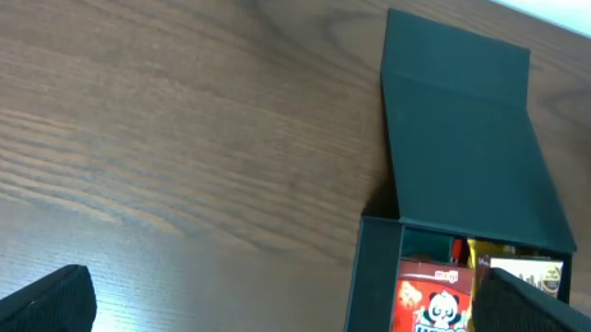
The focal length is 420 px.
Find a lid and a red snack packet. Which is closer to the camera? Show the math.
Lid: at (472, 178), depth: about 42.1 cm
Red snack packet: at (433, 301), depth: about 35.8 cm
Comparison: 35.8 < 42.1
Answer: red snack packet
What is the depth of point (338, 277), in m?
0.434
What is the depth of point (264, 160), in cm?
42.7
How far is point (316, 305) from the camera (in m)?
0.425
